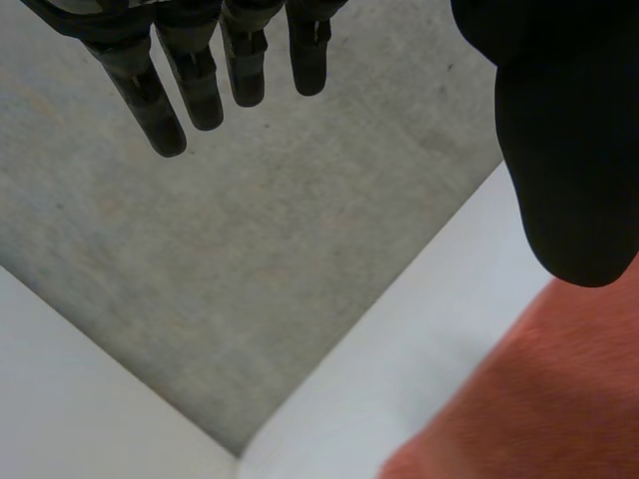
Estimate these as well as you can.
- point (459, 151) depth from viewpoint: 64.0 cm
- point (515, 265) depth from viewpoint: 37.1 cm
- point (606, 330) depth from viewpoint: 24.6 cm
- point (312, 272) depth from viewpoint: 63.4 cm
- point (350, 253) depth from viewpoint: 63.7 cm
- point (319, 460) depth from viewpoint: 41.1 cm
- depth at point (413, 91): 62.8 cm
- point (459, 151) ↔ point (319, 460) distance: 50.0 cm
